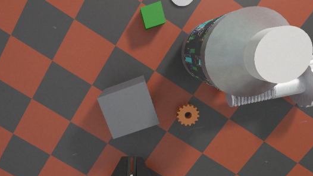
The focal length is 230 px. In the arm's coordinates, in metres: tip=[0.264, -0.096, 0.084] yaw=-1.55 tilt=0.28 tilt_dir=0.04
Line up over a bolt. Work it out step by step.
Bolt: pixel (297, 86)
Spot straight below the gripper: (133, 105)
Gap right in the picture ≈ 0.151 m
Gap up in the picture ≈ 0.019 m
Picture right, in the arm's axes = (cos(yaw), sin(yaw)) = (cos(-1.55), sin(-1.55)) = (0.021, -1.000)
Picture up, in the arm's axes = (-sin(yaw), cos(yaw)) = (1.000, 0.021)
Move = gap right · picture right + gap up · picture up = 0.151 · (0.021, -1.000) + 0.019 · (1.000, 0.021) = (0.022, -0.151) m
New position = tip + move = (0.264, -0.096) + (0.022, -0.151) = (0.286, -0.247) m
Length of the move = √(0.022² + (-0.151)²) = 0.153 m
Lined up before the move (within 0.02 m)? 0.153 ≥ 0.02, so no
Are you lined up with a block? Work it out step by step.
Block: pixel (128, 107)
Spot straight below the gripper: (133, 105)
Gap right in the picture ≈ -0.006 m
Gap up in the picture ≈ -0.002 m
Picture right, in the arm's axes = (cos(yaw), sin(yaw)) = (cos(-1.55), sin(-1.55)) = (0.021, -1.000)
Picture up, in the arm's axes = (-sin(yaw), cos(yaw)) = (1.000, 0.021)
Move = gap right · picture right + gap up · picture up = -0.006 · (0.021, -1.000) + (-0.002) · (1.000, 0.021) = (-0.002, 0.006) m
New position = tip + move = (0.264, -0.096) + (-0.002, 0.006) = (0.262, -0.090) m
Length of the move = √((-0.002)² + 0.006²) = 0.006 m
Lined up (within 0.02 m)? 0.006 < 0.02, so yes
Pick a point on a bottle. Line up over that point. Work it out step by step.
Bottle: pixel (247, 51)
Spot straight below the gripper: (133, 105)
Gap right in the picture ≈ 0.063 m
Gap up in the picture ≈ 0.050 m
Picture right, in the arm's axes = (cos(yaw), sin(yaw)) = (cos(-1.55), sin(-1.55)) = (0.021, -1.000)
Picture up, in the arm's axes = (-sin(yaw), cos(yaw)) = (1.000, 0.021)
Move = gap right · picture right + gap up · picture up = 0.063 · (0.021, -1.000) + 0.050 · (1.000, 0.021) = (0.051, -0.062) m
New position = tip + move = (0.264, -0.096) + (0.051, -0.062) = (0.315, -0.158) m
Length of the move = √(0.051² + (-0.062)²) = 0.080 m
Lined up before the move (within 0.02 m)? 0.080 ≥ 0.02, so no
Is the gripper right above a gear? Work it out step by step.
Gear: pixel (189, 118)
Spot straight below the gripper: (133, 105)
Gap right in the picture ≈ 0.060 m
Gap up in the picture ≈ -0.023 m
Picture right, in the arm's axes = (cos(yaw), sin(yaw)) = (cos(-1.55), sin(-1.55)) = (0.021, -1.000)
Picture up, in the arm's axes = (-sin(yaw), cos(yaw)) = (1.000, 0.021)
Move = gap right · picture right + gap up · picture up = 0.060 · (0.021, -1.000) + (-0.023) · (1.000, 0.021) = (-0.022, -0.060) m
New position = tip + move = (0.264, -0.096) + (-0.022, -0.060) = (0.242, -0.156) m
Length of the move = √((-0.022)² + (-0.060)²) = 0.064 m
Lined up (within 0.02 m)? 0.064 ≥ 0.02, so no
